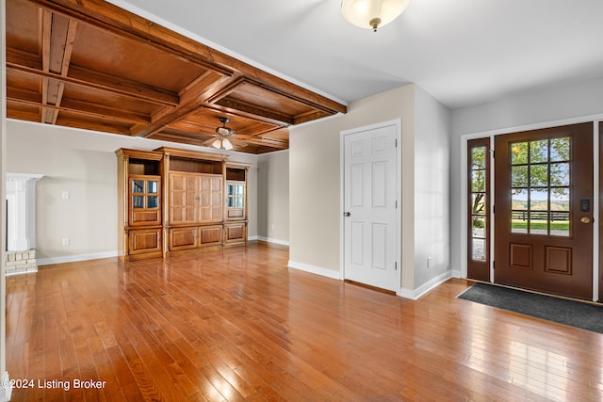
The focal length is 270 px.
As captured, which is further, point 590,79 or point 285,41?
point 590,79

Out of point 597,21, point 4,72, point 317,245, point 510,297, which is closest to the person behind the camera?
point 4,72

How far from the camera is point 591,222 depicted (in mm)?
3182

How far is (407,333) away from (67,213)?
234 inches

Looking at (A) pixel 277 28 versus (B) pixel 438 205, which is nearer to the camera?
(A) pixel 277 28

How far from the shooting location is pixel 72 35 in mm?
2266

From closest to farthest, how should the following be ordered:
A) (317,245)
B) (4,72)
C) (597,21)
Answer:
(4,72) < (597,21) < (317,245)

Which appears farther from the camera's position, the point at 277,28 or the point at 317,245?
the point at 317,245

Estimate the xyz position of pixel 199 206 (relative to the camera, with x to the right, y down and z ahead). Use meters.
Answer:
(-2.27, 0.13, 6.10)

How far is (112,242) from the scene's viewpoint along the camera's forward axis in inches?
218

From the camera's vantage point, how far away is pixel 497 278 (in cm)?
383

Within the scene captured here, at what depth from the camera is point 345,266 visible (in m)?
4.02

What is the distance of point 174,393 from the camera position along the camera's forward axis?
5.50 ft

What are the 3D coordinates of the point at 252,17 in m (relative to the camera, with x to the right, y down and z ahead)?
(-0.39, -1.43, 2.14)

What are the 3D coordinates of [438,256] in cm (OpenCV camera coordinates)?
(193, 78, 385)

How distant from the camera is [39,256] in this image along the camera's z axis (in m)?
4.79

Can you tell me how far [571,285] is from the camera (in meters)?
3.31

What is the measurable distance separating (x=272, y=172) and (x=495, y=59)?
5.56 metres

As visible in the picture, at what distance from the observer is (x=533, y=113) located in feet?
11.5

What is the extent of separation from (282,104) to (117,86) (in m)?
2.02

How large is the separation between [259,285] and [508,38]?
3744 millimetres

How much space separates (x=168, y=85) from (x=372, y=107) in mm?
2637

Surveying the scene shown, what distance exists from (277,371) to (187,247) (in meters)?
4.60
